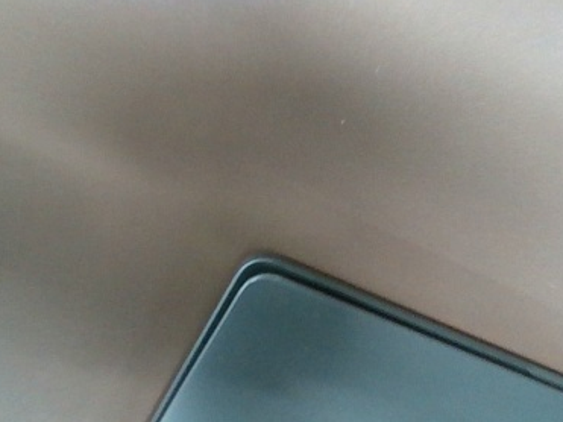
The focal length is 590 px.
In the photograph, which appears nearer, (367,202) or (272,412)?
(367,202)

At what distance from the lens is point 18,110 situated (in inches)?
7.06

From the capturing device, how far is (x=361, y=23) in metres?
0.182

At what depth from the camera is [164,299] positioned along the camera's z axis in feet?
0.703

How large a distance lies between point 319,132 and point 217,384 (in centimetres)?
10.6

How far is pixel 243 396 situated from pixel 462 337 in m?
0.090

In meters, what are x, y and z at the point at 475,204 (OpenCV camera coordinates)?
(0.068, -0.002, 0.213)

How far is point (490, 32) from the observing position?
188mm

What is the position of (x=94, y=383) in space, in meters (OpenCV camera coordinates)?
(-0.075, 0.069, 0.227)

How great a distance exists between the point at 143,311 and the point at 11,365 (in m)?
0.058

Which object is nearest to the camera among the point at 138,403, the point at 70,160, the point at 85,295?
the point at 70,160

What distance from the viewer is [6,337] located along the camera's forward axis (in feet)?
0.700

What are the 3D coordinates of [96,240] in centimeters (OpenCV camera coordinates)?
(-6.5, 1.0, 20.1)

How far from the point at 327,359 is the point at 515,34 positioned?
130 mm

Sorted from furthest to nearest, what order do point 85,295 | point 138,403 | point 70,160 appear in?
point 138,403
point 85,295
point 70,160

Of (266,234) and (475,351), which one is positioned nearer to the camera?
(266,234)

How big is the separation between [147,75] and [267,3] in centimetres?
4.1

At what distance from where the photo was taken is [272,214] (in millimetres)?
205

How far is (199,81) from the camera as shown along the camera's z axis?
0.183 metres

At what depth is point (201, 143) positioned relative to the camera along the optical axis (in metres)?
0.191

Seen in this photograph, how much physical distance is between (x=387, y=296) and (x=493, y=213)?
0.048 metres

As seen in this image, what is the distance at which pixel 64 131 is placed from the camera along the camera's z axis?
0.184 meters

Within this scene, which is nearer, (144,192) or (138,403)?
(144,192)
